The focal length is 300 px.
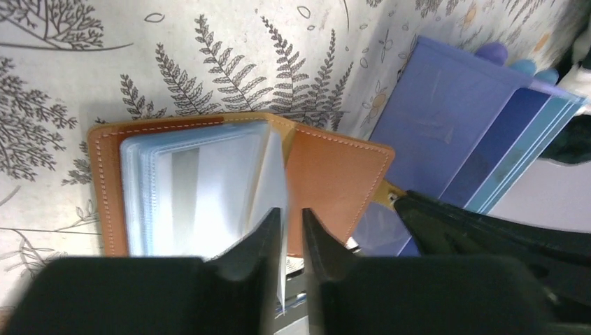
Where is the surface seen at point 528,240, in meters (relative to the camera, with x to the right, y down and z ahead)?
(0.123, 0.039, 0.157)

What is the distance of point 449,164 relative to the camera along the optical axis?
191 mm

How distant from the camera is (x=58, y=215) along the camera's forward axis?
0.437 ft

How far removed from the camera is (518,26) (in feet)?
0.911

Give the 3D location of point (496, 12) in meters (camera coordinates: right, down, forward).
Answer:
(0.163, -0.125, 0.242)

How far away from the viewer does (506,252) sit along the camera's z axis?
0.154 metres

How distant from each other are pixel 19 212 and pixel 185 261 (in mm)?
135

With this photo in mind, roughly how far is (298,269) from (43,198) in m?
0.244

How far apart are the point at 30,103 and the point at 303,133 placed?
113 mm

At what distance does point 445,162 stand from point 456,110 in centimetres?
3.3

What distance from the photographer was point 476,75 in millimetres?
176

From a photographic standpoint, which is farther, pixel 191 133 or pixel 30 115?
pixel 191 133

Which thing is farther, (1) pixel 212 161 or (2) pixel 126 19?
(1) pixel 212 161

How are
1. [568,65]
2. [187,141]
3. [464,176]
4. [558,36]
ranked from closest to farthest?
[187,141], [464,176], [558,36], [568,65]

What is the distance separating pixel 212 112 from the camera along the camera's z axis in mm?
147

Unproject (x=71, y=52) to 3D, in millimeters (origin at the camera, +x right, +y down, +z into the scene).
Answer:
(-76, -39, 102)

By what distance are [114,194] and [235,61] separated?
80 millimetres

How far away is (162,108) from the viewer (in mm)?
131

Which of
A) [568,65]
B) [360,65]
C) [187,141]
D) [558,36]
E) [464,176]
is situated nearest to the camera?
[187,141]

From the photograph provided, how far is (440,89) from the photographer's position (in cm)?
19.4

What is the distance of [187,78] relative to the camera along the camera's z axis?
0.426ft

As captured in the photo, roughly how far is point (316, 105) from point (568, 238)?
0.499 ft

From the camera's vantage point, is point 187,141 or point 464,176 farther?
point 464,176
